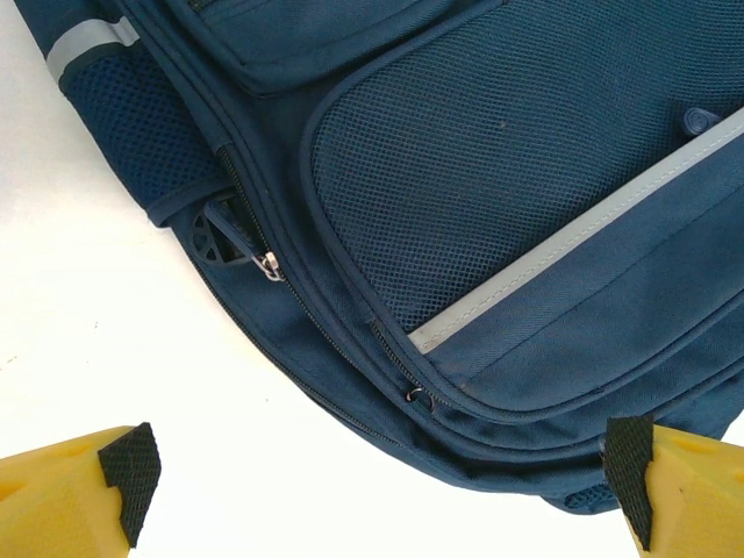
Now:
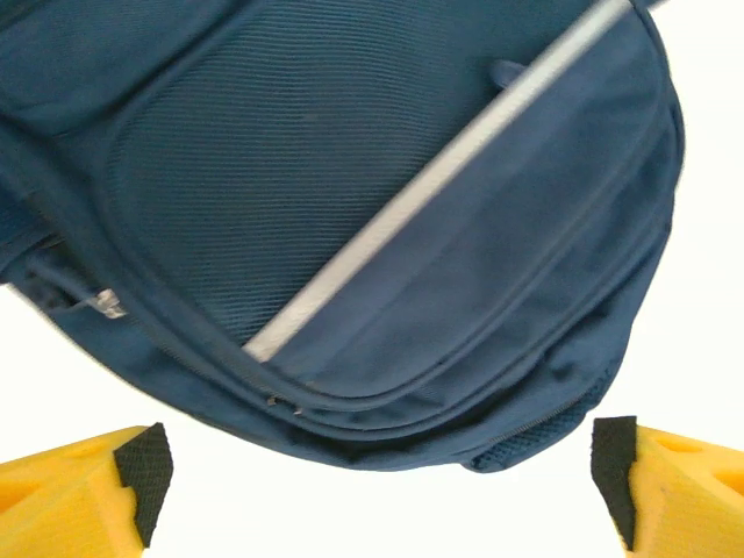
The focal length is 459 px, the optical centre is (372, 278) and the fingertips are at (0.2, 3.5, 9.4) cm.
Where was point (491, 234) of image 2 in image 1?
[661, 273]
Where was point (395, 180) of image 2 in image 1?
[573, 202]
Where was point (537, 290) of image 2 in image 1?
[697, 339]
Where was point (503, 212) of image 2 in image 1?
[677, 253]
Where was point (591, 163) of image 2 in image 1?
out of view
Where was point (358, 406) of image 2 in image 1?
[502, 419]
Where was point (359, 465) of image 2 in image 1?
[473, 482]
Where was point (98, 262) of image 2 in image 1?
[274, 223]
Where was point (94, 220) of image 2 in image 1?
[279, 183]
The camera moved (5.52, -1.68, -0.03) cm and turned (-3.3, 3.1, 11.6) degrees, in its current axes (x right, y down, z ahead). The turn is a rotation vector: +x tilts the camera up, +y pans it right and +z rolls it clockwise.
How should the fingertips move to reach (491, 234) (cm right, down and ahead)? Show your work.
In image 1: (661, 273)
Lens distortion: small
Corrected for the turn = (661, 273) rotated by (3.3, -3.1, -11.6) degrees = (620, 193)
Shift in x = 620 − 491 = 129 px
Pixels from centre = 620 − 372 = 248 px
Depth = (focal length × move right − pixels from centre × move ahead) / shift = (459 × 5.52 − 248 × (-0.03)) / 129 = (2533.68 − (-7.44)) / 129 = 2541.12 / 129 = 19.7 cm
Right of the camera = (x − centre x) × depth / focal length = (491 − 372) × 19.7 / 459 = 5.1 cm
Down from the camera = (y − centre y) × depth / focal length = (234 − 278) × 19.7 / 459 = -1.9 cm
Offset = (right, down, depth) − fingertips = (5.1, -1.9, 19.7) − (0.2, 3.5, 9.4) = (4.9, -5.4, 10.3) cm
Between the fingers? no
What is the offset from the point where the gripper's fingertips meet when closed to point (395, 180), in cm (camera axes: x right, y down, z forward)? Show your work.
In image 1: (573, 202)
Lens distortion: small
Corrected for the turn = (573, 202) rotated by (3.3, -3.1, -11.6) degrees = (525, 140)
Shift in x = 525 − 395 = 130 px
Pixels from centre = 525 − 372 = 153 px
Depth = (focal length × move right − pixels from centre × move ahead) / shift = (459 × 5.52 − 153 × (-0.03)) / 130 = (2533.68 − (-4.59)) / 130 = 2538.27 / 130 = 19.5 cm
Right of the camera = (x − centre x) × depth / focal length = (395 − 372) × 19.5 / 459 = 1.0 cm
Down from the camera = (y − centre y) × depth / focal length = (180 − 278) × 19.5 / 459 = -4.2 cm
Offset = (right, down, depth) − fingertips = (1.0, -4.2, 19.5) − (0.2, 3.5, 9.4) = (0.8, -7.7, 10.1) cm
Between the fingers? no
